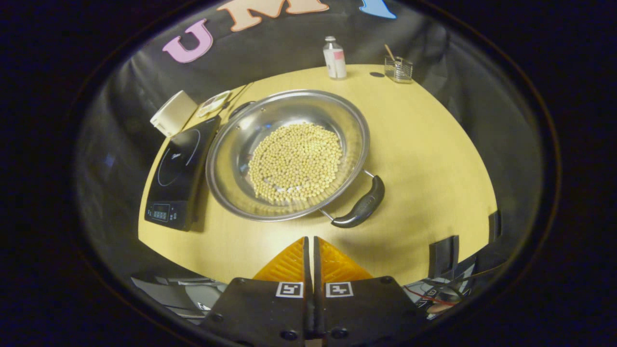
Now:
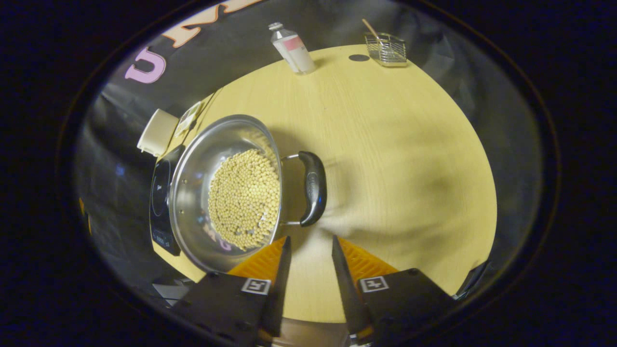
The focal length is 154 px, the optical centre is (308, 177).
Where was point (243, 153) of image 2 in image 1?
[297, 122]
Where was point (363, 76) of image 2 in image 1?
[382, 87]
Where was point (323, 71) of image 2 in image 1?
[352, 80]
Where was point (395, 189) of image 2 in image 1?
[417, 148]
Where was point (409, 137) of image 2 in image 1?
[417, 122]
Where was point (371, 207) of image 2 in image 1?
[406, 157]
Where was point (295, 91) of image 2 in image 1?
[334, 90]
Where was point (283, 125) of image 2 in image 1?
hidden
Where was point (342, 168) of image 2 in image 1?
[381, 135]
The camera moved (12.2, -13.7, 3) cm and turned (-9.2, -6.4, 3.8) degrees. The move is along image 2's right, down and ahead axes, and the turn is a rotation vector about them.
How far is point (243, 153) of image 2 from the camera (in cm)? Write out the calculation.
Match in image 1: (297, 122)
Lens distortion: too large to triangulate
Estimated depth ≈ 27.0 cm
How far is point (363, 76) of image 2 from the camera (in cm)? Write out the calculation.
Match in image 1: (382, 87)
Lens distortion: too large to triangulate
Estimated depth ≈ 24.9 cm
